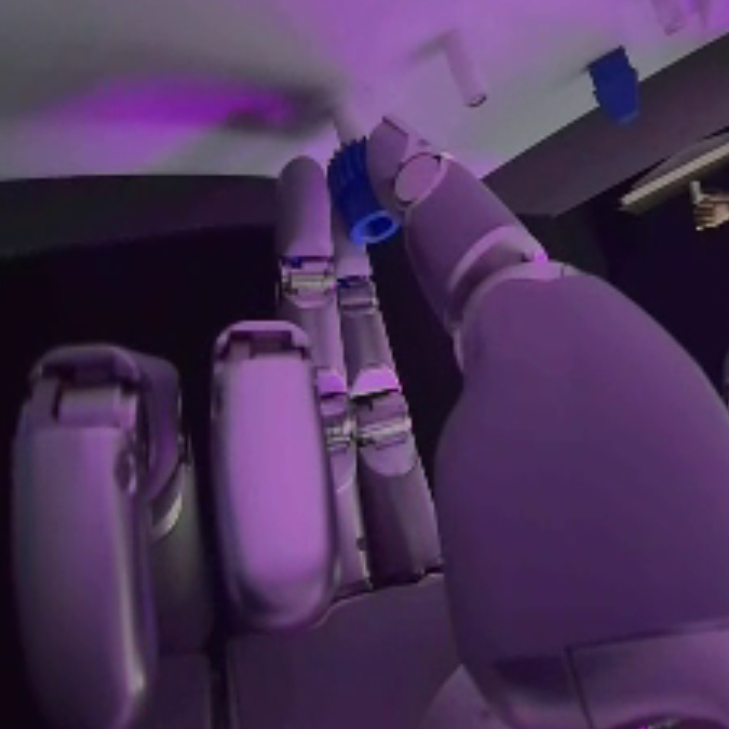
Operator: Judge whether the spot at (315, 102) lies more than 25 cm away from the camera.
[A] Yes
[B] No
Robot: [B] No
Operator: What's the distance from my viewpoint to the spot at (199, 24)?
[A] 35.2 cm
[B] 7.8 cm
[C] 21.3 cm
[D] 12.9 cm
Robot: [B] 7.8 cm
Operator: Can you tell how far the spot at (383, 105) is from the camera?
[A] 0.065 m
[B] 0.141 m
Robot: [B] 0.141 m
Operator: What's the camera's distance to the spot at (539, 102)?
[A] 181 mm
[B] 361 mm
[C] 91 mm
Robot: [A] 181 mm
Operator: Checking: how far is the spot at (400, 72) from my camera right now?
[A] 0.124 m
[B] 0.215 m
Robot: [A] 0.124 m
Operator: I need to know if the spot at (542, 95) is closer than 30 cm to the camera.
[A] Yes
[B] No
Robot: [A] Yes
